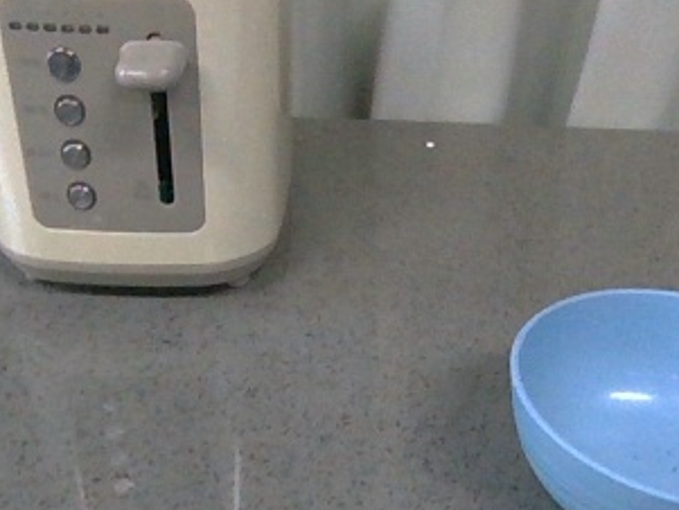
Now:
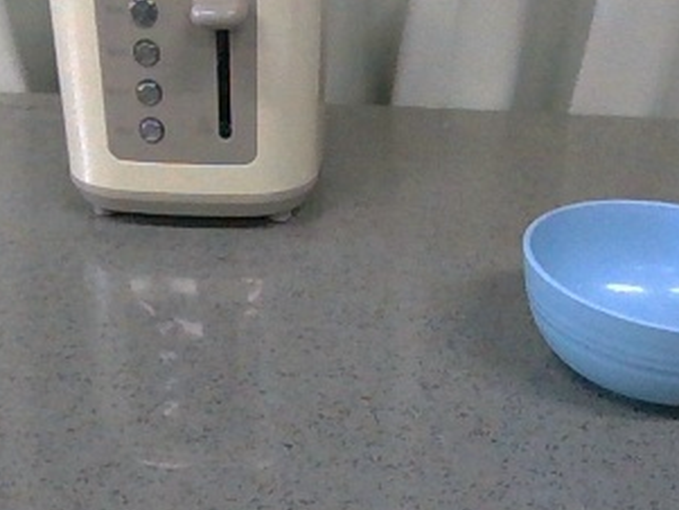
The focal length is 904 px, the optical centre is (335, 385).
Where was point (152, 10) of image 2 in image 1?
[73, 62]
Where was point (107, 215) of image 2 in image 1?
[38, 283]
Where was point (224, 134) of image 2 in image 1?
[166, 199]
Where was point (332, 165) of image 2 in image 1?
[300, 206]
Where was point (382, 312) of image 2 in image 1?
[348, 417]
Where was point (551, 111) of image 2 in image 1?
[548, 124]
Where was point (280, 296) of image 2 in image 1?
[231, 395]
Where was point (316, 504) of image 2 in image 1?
out of view
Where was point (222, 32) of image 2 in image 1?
[155, 92]
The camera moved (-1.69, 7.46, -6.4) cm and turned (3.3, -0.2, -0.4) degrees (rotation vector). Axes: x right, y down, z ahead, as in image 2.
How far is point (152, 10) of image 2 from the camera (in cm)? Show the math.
In image 1: (73, 62)
Lens distortion: small
Corrected for the turn = (73, 62) rotated by (-3.3, 0.2, 0.4) degrees = (83, 118)
Parallax in y = 118 - 10 = 108 px
Pixels from centre = 118 - 385 = -267 px
Depth = (focal length · move down - pixels from centre · move ahead) / parallax = (904 · 7.46 - (-267) · (-6.4)) / 108 = (6743.84 - 1708.8) / 108 = 5035.04 / 108 = 46.6 cm
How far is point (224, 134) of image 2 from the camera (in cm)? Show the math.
In image 1: (166, 199)
Lens distortion: small
Corrected for the turn = (166, 199) rotated by (-3.3, 0.2, 0.4) degrees = (172, 252)
Parallax in y = 252 - 134 = 118 px
Pixels from centre = 252 - 385 = -133 px
Depth = (focal length · move down - pixels from centre · move ahead) / parallax = (904 · 7.46 - (-133) · (-6.4)) / 118 = (6743.84 - 851.2) / 118 = 5892.64 / 118 = 49.9 cm
